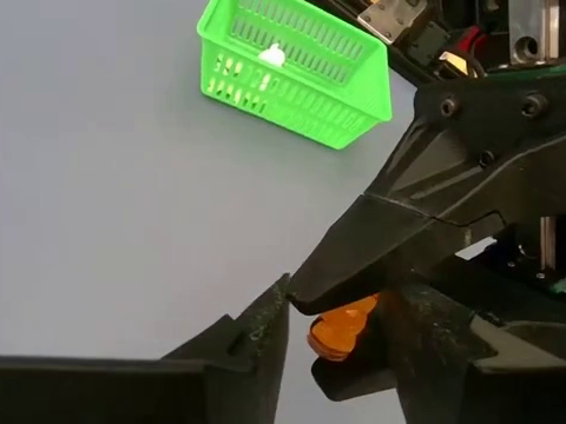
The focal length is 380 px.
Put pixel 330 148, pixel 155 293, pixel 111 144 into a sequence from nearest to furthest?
1. pixel 155 293
2. pixel 111 144
3. pixel 330 148

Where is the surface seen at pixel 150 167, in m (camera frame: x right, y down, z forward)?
(-0.086, -0.029, 0.248)

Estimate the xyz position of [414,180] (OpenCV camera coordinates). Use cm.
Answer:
(3.6, -0.8, 10.3)

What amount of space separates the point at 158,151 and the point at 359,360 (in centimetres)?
20.7

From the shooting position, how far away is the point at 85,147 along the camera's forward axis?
0.24 m

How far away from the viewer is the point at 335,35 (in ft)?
1.12

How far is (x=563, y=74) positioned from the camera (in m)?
0.08

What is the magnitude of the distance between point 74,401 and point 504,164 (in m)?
0.09

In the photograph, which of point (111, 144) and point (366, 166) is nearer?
point (111, 144)

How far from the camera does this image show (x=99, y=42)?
0.29 meters

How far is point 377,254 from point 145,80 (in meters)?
0.26

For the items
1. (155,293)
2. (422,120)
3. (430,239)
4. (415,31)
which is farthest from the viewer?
(415,31)

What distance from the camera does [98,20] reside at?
0.979ft

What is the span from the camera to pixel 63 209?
21.2 centimetres

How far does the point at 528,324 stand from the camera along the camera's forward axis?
101 mm

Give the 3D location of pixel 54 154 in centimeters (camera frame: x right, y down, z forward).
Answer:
(-13.5, -3.4, 22.6)

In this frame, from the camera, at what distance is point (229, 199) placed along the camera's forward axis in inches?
10.23

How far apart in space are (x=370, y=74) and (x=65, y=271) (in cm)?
28.1

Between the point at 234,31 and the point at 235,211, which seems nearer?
the point at 235,211

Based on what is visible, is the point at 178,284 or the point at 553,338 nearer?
the point at 553,338

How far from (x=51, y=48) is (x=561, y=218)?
311mm

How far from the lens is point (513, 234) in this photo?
12.4 centimetres

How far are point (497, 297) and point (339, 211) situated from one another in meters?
0.19
